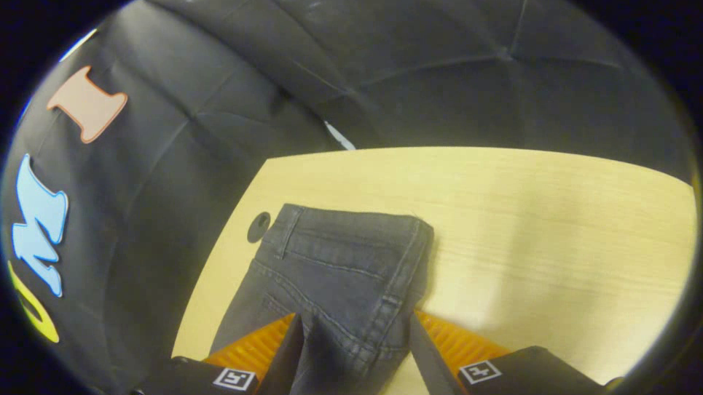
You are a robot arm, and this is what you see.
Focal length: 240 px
Pixel 511,305: less than 2 inches from camera? (yes/no)
Answer: no
The dark jeans at 342,279: less than 4.6 inches from camera? (yes/no)
Answer: no
Pixel 484,132: less than 7 inches from camera? (yes/no)
Answer: no
Pixel 309,337: less than 3 inches from camera? (yes/no)
Answer: no
Pixel 457,202: less than 3.2 inches from camera? (yes/no)
Answer: no
Pixel 326,185: less than 5 inches from camera? (yes/no)
Answer: no
What's the distance to pixel 307,304 from the camera position? Give it in inches. Digits only.
Answer: 6.3
depth of pixel 441,193
Give it in inches. Digits only.
Answer: 7.2
